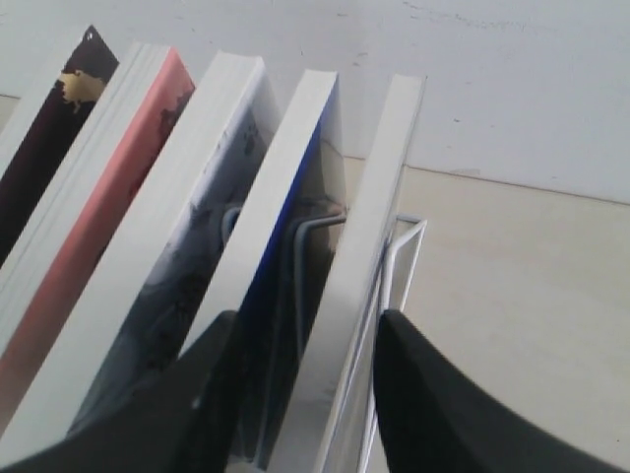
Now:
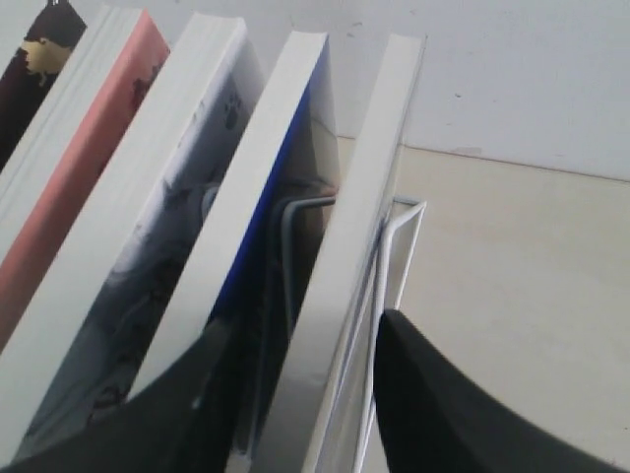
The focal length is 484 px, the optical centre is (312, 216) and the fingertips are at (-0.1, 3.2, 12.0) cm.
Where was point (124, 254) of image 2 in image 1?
[155, 269]
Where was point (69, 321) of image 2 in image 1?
[107, 328]
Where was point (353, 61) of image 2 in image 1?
[359, 88]
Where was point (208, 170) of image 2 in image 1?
[228, 193]
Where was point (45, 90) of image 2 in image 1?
[82, 116]
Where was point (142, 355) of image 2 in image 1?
[166, 361]
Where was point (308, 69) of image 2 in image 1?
[321, 103]
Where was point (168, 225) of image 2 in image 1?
[193, 243]
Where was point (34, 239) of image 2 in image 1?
[75, 254]
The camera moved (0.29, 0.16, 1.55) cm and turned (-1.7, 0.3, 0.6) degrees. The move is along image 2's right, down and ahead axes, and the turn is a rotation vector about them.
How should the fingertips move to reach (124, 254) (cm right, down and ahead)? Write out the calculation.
In image 1: (155, 269)
Lens distortion: small
Corrected for the turn = (155, 269) rotated by (1.7, -0.3, -0.6) degrees = (153, 256)
Shift in x = 153 - 124 = 29 px
Pixels from centre = 153 - 312 = -159 px
Depth = (focal length · move right - pixels from centre · move ahead) / shift = (484 · 0.29 - (-159) · 1.55) / 29 = (140.36 - (-246.45)) / 29 = 386.81 / 29 = 13.3 cm
Right of the camera = (x - centre x) · depth / focal length = (124 - 312) · 13.3 / 484 = -5.2 cm
Down from the camera = (y - centre y) · depth / focal length = (254 - 216) · 13.3 / 484 = 1.0 cm
Offset = (right, down, depth) - fingertips = (-5.2, 1.0, 13.3) - (-0.1, 3.2, 12.0) = (-5.1, -2.2, 1.3) cm
Between the fingers? no
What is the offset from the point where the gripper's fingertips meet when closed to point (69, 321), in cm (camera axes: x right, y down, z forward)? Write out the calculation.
In image 1: (107, 328)
Lens distortion: small
Corrected for the turn = (107, 328) rotated by (1.7, -0.3, -0.6) degrees = (106, 315)
Shift in x = 106 - 69 = 37 px
Pixels from centre = 106 - 312 = -206 px
Depth = (focal length · move right - pixels from centre · move ahead) / shift = (484 · 0.29 - (-206) · 1.55) / 37 = (140.36 - (-319.3)) / 37 = 459.66 / 37 = 12.4 cm
Right of the camera = (x - centre x) · depth / focal length = (69 - 312) · 12.4 / 484 = -6.2 cm
Down from the camera = (y - centre y) · depth / focal length = (321 - 216) · 12.4 / 484 = 2.7 cm
Offset = (right, down, depth) - fingertips = (-6.2, 2.7, 12.4) - (-0.1, 3.2, 12.0) = (-6.1, -0.5, 0.4) cm
Between the fingers? no
